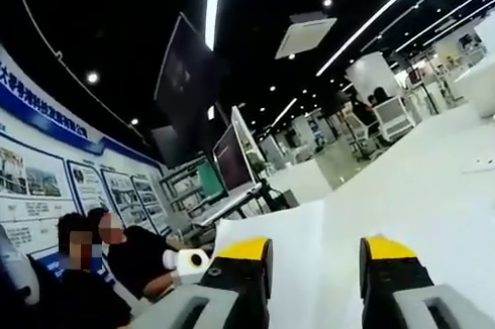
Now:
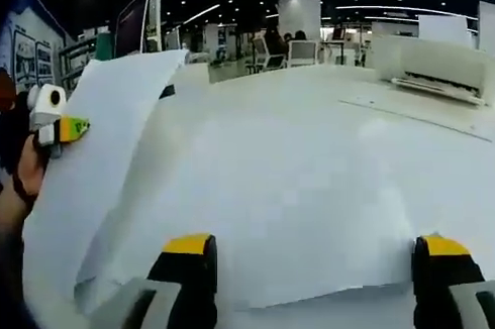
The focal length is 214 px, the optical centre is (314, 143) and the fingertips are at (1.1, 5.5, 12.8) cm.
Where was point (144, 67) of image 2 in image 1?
[289, 221]
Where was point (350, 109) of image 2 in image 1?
[478, 179]
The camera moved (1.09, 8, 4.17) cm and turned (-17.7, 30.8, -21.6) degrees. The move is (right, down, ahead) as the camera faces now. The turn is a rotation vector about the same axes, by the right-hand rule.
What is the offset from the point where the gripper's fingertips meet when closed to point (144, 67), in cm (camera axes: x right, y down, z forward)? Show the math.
Match in image 1: (289, 221)
Lens distortion: too large to triangulate
Estimated depth ~ 17.2 cm
Right of the camera ~ -19.1 cm
Down from the camera ~ -8.6 cm
Offset = (right, down, depth) - fingertips = (-19.1, -8.6, 17.2) - (1.1, 5.5, 12.8) = (-20.2, -14.1, 4.4) cm
Would the fingertips close on that exact spot? no
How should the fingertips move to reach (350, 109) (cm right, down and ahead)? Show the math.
Match in image 1: (478, 179)
Lens distortion: too large to triangulate
Estimated depth ~ 35.4 cm
Right of the camera = (x - centre x) * depth / focal length = (350 - 314) * 35.4 / 214 = 6.0 cm
Down from the camera = (y - centre y) * depth / focal length = (109 - 143) * 35.4 / 214 = -5.6 cm
Offset = (right, down, depth) - fingertips = (6.0, -5.6, 35.4) - (1.1, 5.5, 12.8) = (4.9, -11.1, 22.6) cm
Would the fingertips close on that exact spot? no
